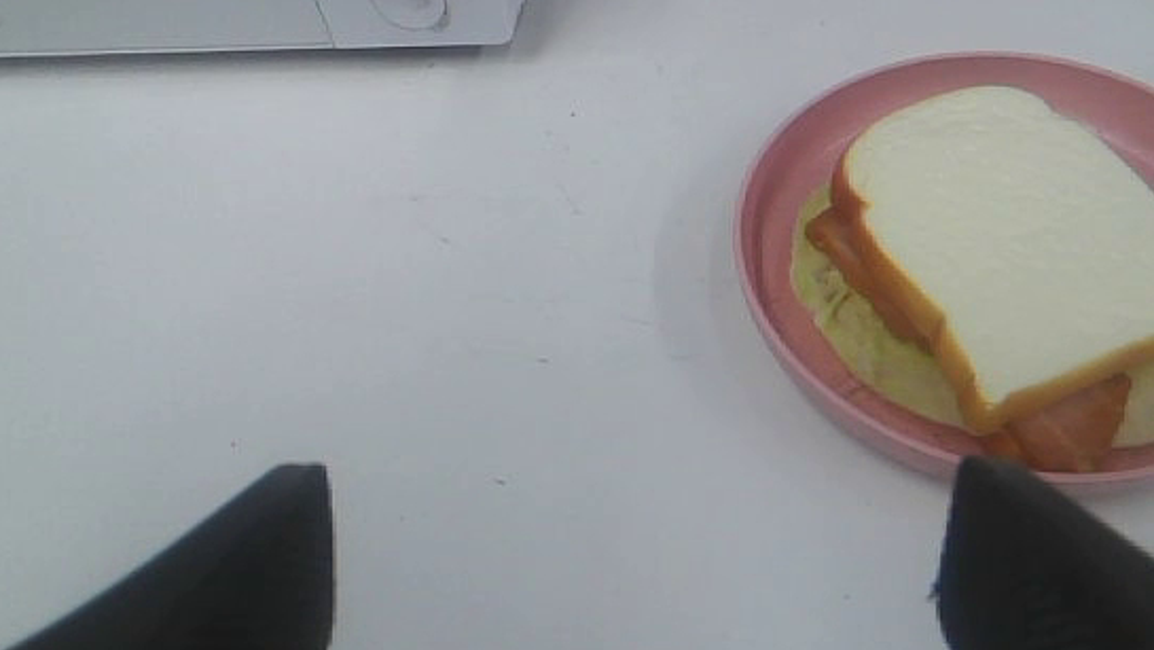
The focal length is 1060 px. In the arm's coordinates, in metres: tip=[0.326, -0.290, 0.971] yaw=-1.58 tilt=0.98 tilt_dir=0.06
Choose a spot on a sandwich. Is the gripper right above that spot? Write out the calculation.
Sandwich: at (992, 269)
Spot straight below the gripper: below the picture
Error right in the picture ≈ 0.110 m
Error up in the picture ≈ 0.167 m
Picture right, in the arm's axes = (cos(yaw), sin(yaw)) = (cos(-1.58), sin(-1.58)) = (-0.009, -1.000)
Picture up, in the arm's axes = (-sin(yaw), cos(yaw)) = (1.000, -0.009)
Move = error right × picture right + error up × picture up = 0.110 × (-0.009, -1.000) + 0.167 × (1.000, -0.009) = (0.166, -0.112) m
Goal = tip + move = (0.326, -0.290) + (0.166, -0.112) = (0.492, -0.402) m
Length of the move = √(0.166² + (-0.112)²) = 0.200 m
Lined up (within 0.02 m)? 0.200 ≥ 0.02, so no
